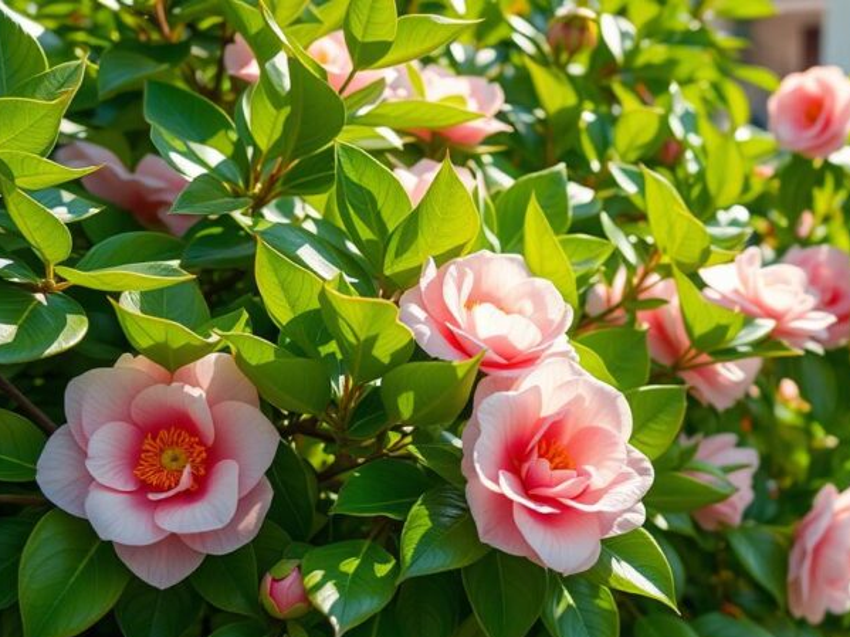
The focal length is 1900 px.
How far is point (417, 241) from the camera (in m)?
0.836
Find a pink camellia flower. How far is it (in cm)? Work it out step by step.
Location: (162, 463)
Opposite edges: (51, 436), (270, 488)
Size in pixels = sqrt((270 - 51)^2 + (488 - 436)^2) = 225 px
Real size ≈ 9.7 cm
Depth = focal length * real size / size in pixels = 1900 * 9.7 / 225 = 81.9 cm
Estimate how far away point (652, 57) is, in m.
1.093
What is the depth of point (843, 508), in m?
1.010
